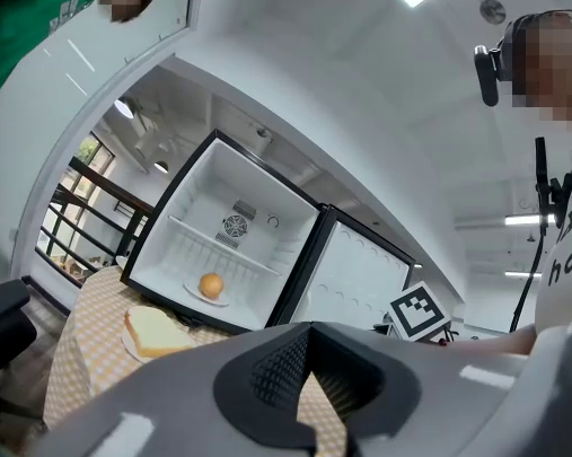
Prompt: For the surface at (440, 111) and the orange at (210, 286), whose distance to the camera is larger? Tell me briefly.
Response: It would be the surface at (440, 111).

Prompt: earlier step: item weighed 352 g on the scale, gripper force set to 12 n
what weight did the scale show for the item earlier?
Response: it showed 352 g

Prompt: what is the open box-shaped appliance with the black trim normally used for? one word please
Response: cooling

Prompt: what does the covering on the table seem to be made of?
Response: it seems to be made of fabric.

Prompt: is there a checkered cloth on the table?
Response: yes, the table has a checkered cloth on it.

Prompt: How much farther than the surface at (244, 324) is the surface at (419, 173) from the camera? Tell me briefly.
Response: The surface at (419, 173) sits 1.8 m further back.

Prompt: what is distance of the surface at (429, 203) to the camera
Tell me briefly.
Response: Looks like 2.4 m.

